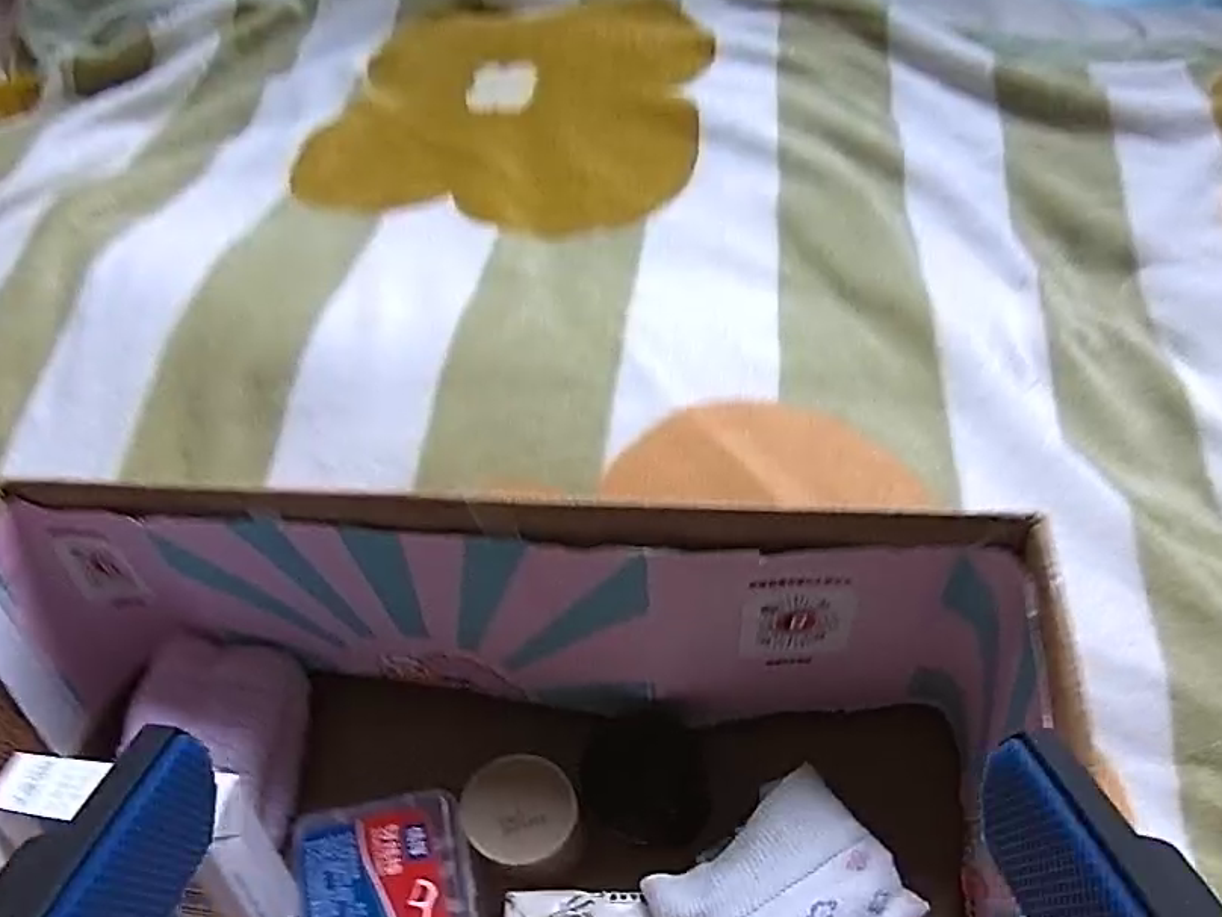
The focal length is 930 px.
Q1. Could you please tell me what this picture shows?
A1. It shows an open cardboard box with a few small items inside, in front of a striped fabric with large flower shapes, with two blue-and-black gripper fingers at the lower edges.

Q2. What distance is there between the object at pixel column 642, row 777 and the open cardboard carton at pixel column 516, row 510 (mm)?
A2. 93 mm

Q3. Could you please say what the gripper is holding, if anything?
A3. The gripper's fingers are wide apart and nothing is held between them.

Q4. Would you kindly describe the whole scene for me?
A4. An open cardboard box with a pink and teal printed lining sits in the lower part of the view and holds several small items, including a clear-lidded case with a blue and red label, a round pale object and some white fabric. Behind it is a green and white striped cloth with large mustard and orange shapes. Two blue-and-black gripper fingers reach in from the bottom left and right.

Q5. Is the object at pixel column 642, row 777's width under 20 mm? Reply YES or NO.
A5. NO

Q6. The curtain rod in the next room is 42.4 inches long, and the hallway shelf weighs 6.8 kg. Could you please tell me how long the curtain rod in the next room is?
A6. 42.4 inches

